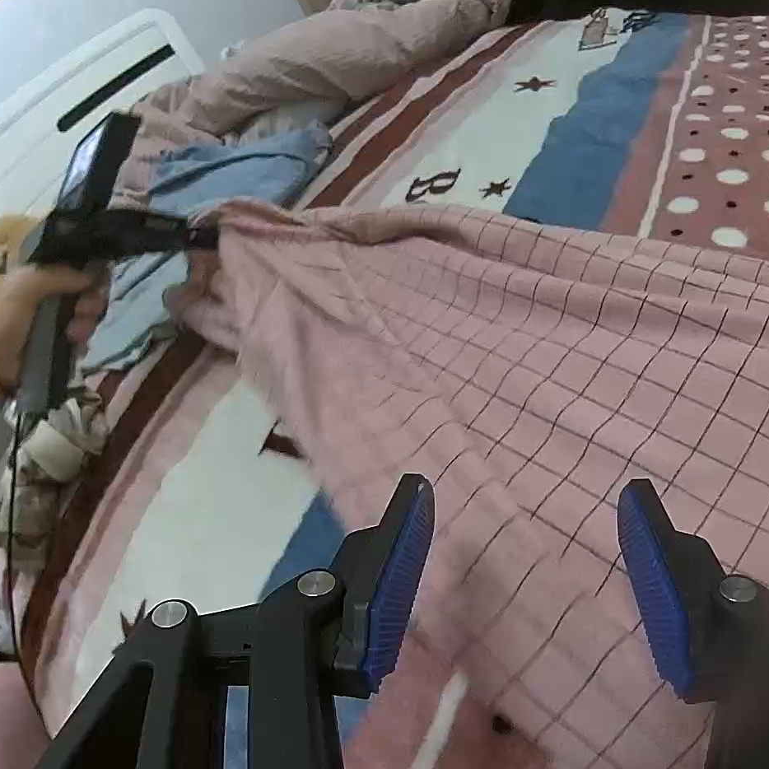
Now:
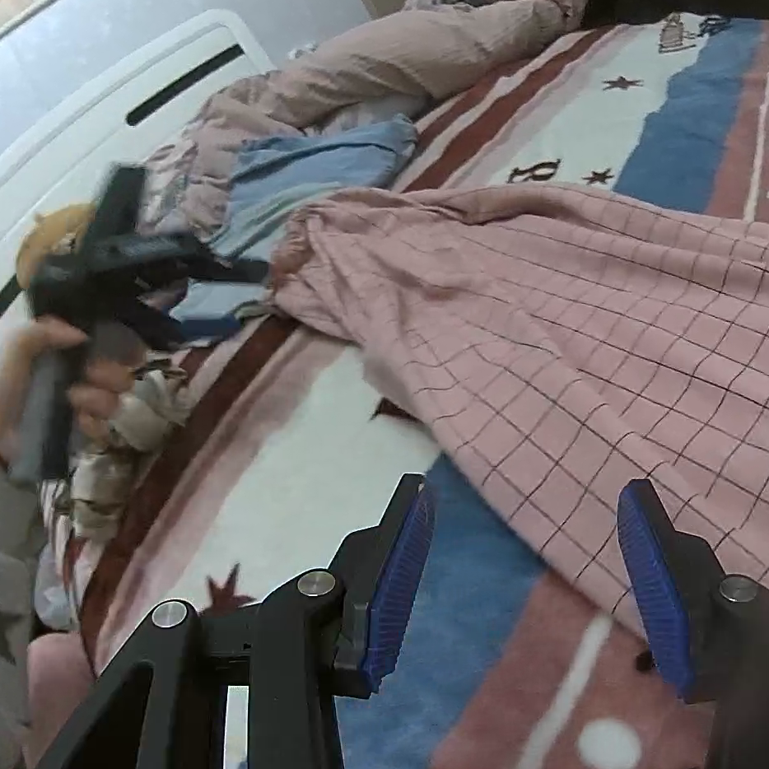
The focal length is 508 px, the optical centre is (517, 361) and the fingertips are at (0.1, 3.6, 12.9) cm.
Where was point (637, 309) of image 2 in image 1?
[507, 344]
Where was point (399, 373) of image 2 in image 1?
[293, 401]
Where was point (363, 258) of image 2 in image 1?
[266, 277]
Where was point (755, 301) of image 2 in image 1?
[632, 336]
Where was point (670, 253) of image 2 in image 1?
[544, 281]
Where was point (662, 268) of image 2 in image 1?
[535, 298]
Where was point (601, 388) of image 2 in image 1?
[466, 433]
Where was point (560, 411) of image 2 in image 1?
[427, 455]
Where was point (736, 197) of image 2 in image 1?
[633, 209]
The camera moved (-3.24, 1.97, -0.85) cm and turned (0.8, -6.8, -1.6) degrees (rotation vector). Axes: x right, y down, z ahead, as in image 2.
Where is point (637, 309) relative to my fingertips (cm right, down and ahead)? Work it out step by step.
Same point in image 1: (507, 344)
Lens distortion: small
Corrected for the turn = (507, 344) rotated by (-0.8, 6.8, 1.6) degrees = (568, 352)
Parallax in x = 568 - 637 = -69 px
Pixels from centre = 568 - 517 = 51 px
Depth = (focal length · move right - pixels from centre · move ahead) / parallax = (508 · (-3.24) - 51 · (-0.85)) / (-69) = (-1645.92 - (-43.35)) / (-69) = -1602.57 / (-69) = 23.2 cm
Right of the camera = (x - centre x) · depth / focal length = (637 - 517) · 23.2 / 508 = 5.5 cm
Down from the camera = (y - centre y) · depth / focal length = (309 - 361) · 23.2 / 508 = -2.4 cm
Offset = (right, down, depth) - fingertips = (5.5, -2.4, 23.2) - (0.1, 3.6, 12.9) = (5.4, -6.0, 10.3) cm
If I closed now, would that point be between the fingertips? no
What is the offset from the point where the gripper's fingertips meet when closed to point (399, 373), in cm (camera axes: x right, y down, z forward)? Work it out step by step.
Same point in image 1: (293, 401)
Lens distortion: too large to triangulate
Depth by eye ≈ 25.9 cm
Right of the camera = (x - centre x) · depth / focal length = (399 - 517) · 25.9 / 508 = -6.0 cm
Down from the camera = (y - centre y) · depth / focal length = (373 - 361) · 25.9 / 508 = 0.6 cm
Offset = (right, down, depth) - fingertips = (-6.0, 0.6, 25.9) - (0.1, 3.6, 12.9) = (-6.1, -3.0, 13.0) cm
If I closed now, would that point be between the fingertips? no
